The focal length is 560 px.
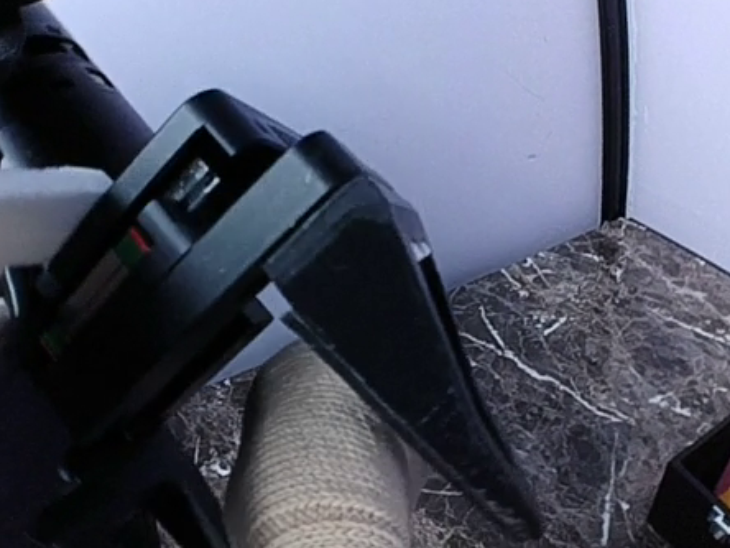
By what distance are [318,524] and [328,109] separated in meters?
0.550

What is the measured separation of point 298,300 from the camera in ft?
0.268

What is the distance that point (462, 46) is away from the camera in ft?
2.018

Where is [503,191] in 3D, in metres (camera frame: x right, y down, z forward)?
(0.183, -0.108, 0.724)

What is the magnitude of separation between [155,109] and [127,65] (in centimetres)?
5.3

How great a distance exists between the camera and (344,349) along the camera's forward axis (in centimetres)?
8.5

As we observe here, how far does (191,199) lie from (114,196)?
1.3 centimetres

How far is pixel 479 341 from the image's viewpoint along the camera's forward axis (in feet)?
1.966

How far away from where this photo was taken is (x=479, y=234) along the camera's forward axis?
0.734m

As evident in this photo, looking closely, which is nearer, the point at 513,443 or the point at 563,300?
the point at 513,443

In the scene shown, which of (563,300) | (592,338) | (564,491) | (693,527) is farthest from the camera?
(563,300)

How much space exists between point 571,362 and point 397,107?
0.332 m

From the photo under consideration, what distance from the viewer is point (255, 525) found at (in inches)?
3.05

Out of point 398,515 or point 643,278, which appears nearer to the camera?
point 398,515

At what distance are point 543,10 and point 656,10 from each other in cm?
15.3

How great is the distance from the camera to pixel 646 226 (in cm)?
77.5

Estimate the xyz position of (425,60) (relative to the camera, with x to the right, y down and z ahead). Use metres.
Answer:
(0.070, -0.240, 0.603)

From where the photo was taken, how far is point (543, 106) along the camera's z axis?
2.288 ft

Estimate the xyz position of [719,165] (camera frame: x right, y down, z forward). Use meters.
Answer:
(0.447, -0.137, 0.607)

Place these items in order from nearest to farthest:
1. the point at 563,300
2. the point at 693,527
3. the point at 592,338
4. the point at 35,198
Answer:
the point at 35,198
the point at 693,527
the point at 592,338
the point at 563,300

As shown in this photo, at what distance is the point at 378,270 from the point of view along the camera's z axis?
0.083 meters

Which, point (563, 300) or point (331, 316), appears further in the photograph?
point (563, 300)
